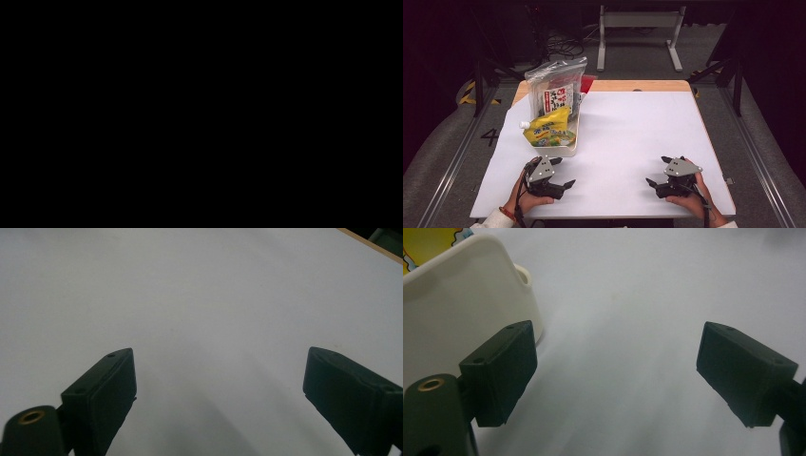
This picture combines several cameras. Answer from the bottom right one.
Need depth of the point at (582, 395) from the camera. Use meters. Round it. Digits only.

0.14

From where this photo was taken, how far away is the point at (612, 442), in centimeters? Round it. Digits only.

12

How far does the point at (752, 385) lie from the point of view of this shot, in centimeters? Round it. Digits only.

7

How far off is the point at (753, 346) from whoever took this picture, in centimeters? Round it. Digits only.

7

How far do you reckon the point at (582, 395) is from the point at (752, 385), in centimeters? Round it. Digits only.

10

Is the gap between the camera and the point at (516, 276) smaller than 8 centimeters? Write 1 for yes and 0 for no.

0

